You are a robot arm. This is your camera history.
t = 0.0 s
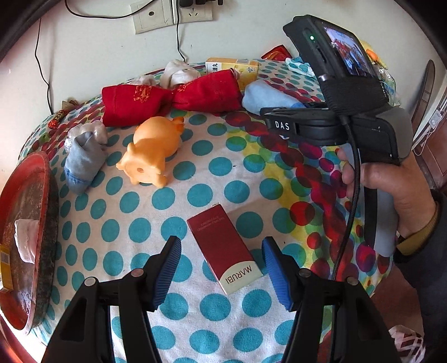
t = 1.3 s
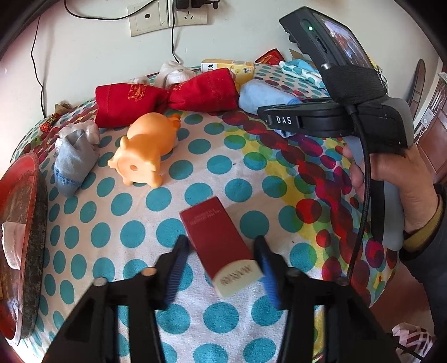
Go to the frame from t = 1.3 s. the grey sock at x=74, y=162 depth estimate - 0.129 metres
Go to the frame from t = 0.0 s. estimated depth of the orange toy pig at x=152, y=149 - 0.139 metres
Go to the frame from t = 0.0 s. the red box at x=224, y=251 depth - 0.110 metres
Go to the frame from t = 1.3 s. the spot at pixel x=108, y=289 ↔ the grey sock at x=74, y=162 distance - 0.144 metres
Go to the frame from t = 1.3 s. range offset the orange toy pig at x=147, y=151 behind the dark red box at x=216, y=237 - 0.024 metres
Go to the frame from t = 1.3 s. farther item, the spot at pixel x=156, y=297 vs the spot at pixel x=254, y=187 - the spot at pixel x=254, y=187
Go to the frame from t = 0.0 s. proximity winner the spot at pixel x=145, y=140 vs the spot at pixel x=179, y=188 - the spot at pixel x=145, y=140
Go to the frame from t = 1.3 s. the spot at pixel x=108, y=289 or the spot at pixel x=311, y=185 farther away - the spot at pixel x=311, y=185
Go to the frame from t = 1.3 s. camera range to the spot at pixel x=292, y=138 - 0.190 metres
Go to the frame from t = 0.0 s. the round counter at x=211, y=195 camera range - 0.161 metres
